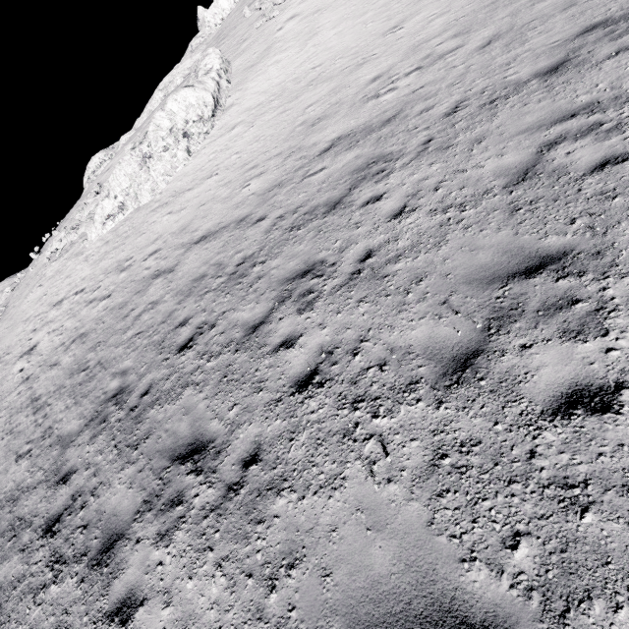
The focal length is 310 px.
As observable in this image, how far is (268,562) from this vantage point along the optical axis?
3.44 metres

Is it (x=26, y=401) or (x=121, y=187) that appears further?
(x=121, y=187)

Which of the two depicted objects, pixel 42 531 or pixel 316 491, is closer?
pixel 316 491

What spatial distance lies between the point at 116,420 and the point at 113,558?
10.7 feet

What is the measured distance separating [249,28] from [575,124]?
27.7 m

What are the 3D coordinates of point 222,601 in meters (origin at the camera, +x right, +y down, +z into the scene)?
(-1.00, 3.12, 3.41)

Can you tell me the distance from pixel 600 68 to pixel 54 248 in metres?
29.5

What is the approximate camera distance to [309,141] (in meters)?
12.3

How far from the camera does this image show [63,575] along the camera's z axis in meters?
4.98

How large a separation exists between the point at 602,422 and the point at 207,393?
18.5 ft

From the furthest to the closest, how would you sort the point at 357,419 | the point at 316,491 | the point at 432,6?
the point at 432,6
the point at 357,419
the point at 316,491

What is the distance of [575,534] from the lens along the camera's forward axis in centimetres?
243

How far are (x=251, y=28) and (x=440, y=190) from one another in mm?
26883

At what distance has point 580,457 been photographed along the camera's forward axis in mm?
2715

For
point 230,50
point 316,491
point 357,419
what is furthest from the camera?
point 230,50

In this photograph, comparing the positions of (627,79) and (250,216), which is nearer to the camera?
(627,79)

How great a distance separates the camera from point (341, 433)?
13.2 ft

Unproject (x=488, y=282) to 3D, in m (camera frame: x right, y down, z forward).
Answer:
(2.44, -0.45, 4.39)

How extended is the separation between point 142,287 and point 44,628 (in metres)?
9.96

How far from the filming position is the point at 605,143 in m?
5.09

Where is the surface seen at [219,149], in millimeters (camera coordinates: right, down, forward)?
(-5197, -9021, 17234)

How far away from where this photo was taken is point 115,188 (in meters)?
18.7

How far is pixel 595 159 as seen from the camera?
497 centimetres
